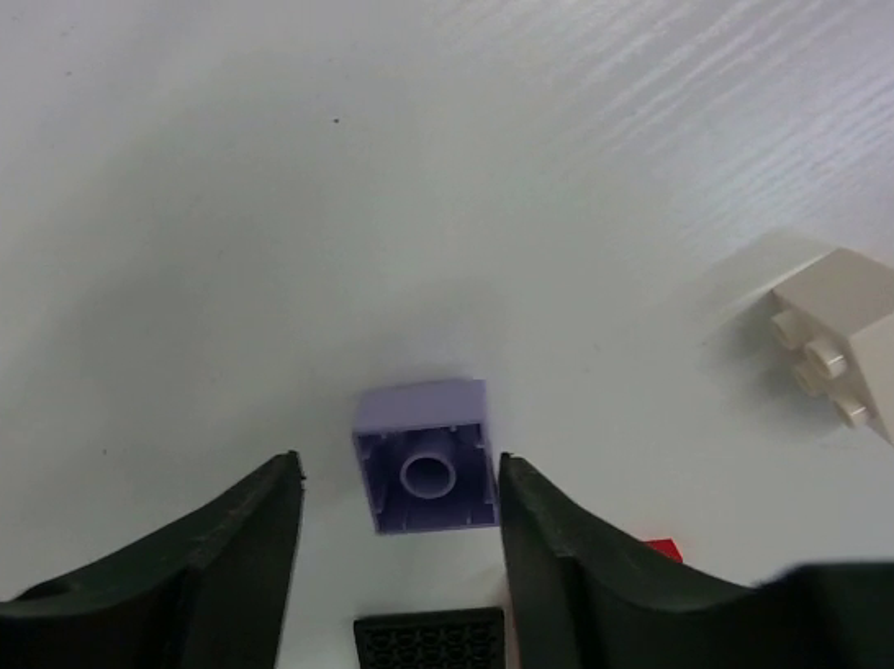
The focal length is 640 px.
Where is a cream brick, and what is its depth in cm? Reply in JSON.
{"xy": [855, 352], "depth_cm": 13.2}
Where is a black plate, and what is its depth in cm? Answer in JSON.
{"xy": [429, 663], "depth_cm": 20.9}
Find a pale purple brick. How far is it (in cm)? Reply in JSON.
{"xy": [424, 475], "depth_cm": 14.8}
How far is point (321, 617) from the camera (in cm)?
20.5
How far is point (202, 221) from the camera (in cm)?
14.7
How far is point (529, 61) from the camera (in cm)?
13.4
